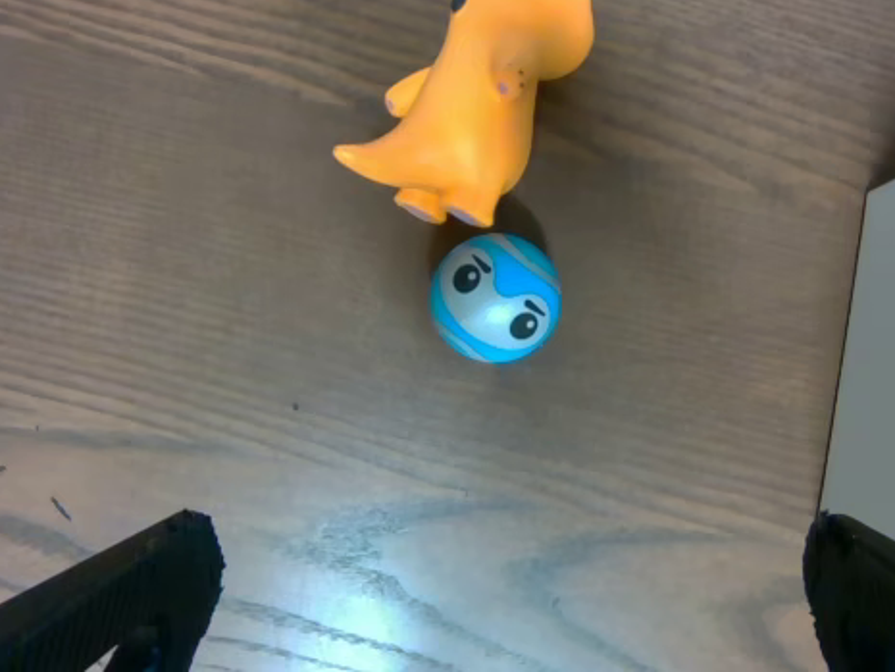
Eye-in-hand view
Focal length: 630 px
(1) How far sideways must you move the gripper to be aligned with the orange dinosaur toy in inches?
Solution: left: 0.9 inches
(2) Is the blue face ball on the gripper's line, within 2 inches? (yes/no)
Solution: yes
(3) For the orange dinosaur toy, give the up-or-down offset from the gripper's boresight in the wrist image. Answer in inches.
Solution: up: 0.8 inches
